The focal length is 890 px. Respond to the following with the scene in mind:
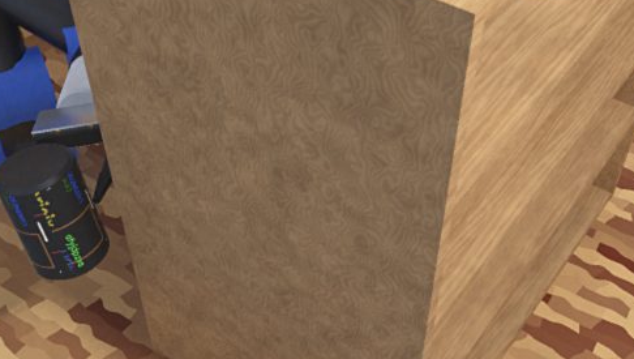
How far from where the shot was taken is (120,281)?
102.2 centimetres

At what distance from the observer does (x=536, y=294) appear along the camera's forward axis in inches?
39.12

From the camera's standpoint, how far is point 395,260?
0.59 m

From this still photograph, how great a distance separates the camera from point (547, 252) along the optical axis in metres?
1.04

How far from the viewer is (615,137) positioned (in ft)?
3.19

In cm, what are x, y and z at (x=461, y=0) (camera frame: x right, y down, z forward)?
(7.0, -8.7, 43.5)

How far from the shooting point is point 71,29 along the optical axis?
3.347 ft

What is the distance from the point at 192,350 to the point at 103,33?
381mm

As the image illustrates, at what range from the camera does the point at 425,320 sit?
609 mm

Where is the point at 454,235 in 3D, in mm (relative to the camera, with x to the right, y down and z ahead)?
(108, 44, 692)

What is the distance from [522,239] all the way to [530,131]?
0.14m

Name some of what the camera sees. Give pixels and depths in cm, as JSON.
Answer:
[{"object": "can", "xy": [52, 210], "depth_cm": 77.1}]

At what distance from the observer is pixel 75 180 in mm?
781
